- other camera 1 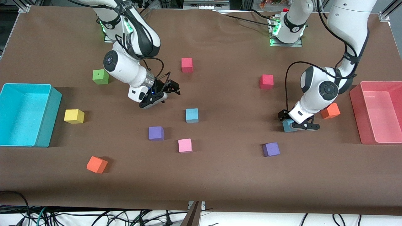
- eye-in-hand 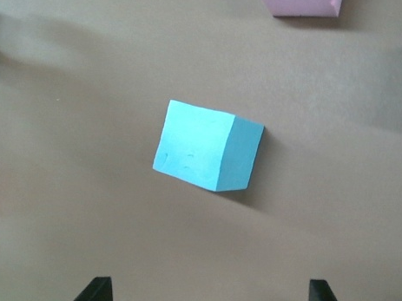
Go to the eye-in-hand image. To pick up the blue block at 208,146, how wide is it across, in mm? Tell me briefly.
Around 60 mm, I'd say.
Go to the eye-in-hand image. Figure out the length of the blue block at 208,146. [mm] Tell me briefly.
Best guess, 85 mm.
